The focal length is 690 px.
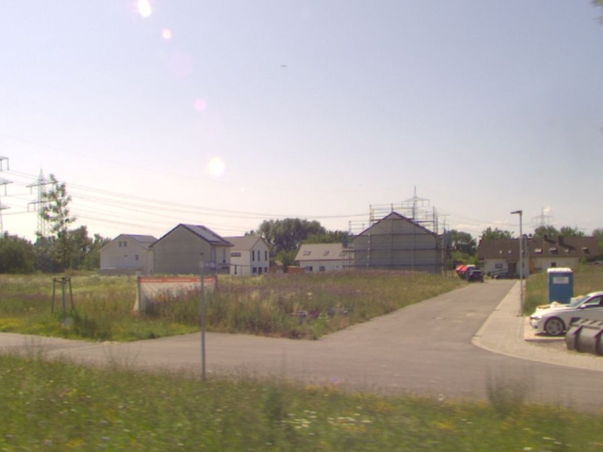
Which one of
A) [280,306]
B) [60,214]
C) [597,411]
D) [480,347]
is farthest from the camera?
[280,306]

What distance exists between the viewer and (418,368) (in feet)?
55.7

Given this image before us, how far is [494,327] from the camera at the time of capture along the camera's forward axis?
97.5 ft

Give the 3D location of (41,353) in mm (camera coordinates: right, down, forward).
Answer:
(-6428, 3034, 16727)

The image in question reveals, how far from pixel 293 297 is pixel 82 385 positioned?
20.0 metres

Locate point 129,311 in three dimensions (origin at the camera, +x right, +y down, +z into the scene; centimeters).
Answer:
(-726, 346, 2865)

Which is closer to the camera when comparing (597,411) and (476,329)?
(597,411)

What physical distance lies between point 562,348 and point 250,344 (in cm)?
986

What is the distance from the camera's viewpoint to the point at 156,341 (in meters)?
22.7

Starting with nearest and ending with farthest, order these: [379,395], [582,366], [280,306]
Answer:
[379,395]
[582,366]
[280,306]

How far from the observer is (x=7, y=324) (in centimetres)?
2545

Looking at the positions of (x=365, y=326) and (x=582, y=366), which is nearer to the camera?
(x=582, y=366)

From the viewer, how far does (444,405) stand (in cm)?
1079

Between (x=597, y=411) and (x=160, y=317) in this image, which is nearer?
(x=597, y=411)

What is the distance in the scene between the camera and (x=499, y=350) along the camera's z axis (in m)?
21.5

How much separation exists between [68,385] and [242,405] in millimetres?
2615

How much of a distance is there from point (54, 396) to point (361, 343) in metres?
15.7

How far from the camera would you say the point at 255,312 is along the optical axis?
26.5m

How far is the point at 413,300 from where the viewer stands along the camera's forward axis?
4563 centimetres

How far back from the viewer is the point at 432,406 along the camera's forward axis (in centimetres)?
1100

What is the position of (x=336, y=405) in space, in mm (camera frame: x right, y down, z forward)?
(544, 2719, 10690)

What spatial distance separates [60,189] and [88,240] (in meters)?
2.25

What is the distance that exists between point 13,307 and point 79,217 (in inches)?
380
